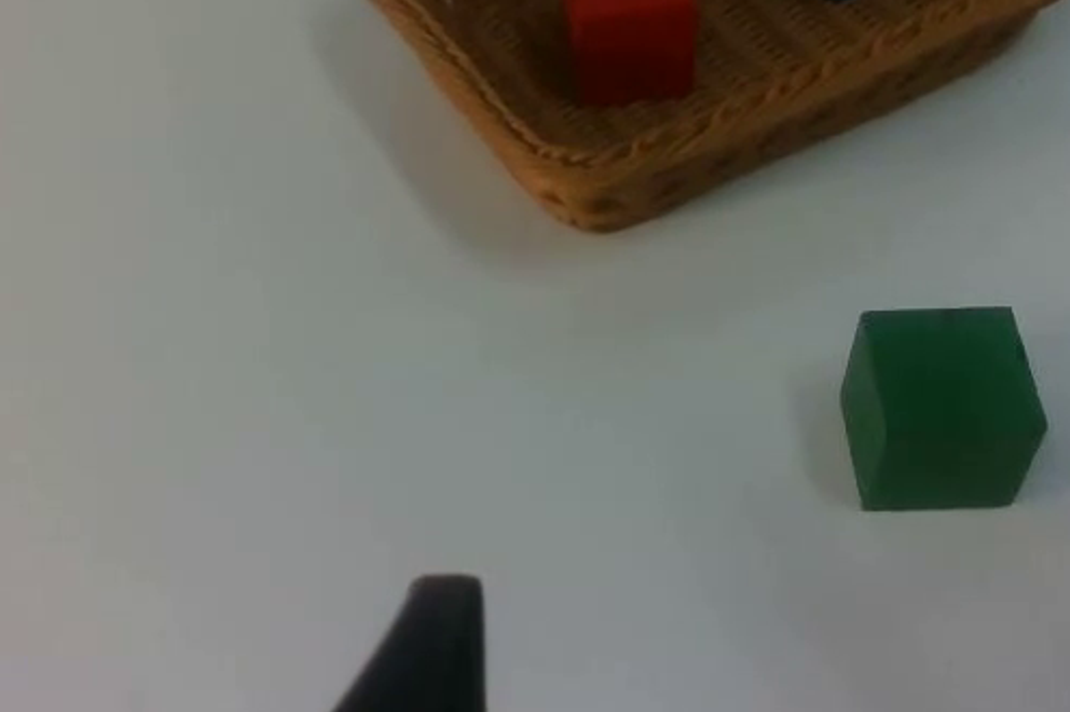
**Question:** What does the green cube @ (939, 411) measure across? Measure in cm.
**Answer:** roughly 6.8 centimeters

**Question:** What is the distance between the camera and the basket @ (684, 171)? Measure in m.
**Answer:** Around 0.514 meters.

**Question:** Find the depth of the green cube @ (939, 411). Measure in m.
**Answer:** The green cube @ (939, 411) sits about 0.419 meters away.

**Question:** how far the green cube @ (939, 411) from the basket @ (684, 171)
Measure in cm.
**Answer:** Just about 14.5 centimeters.

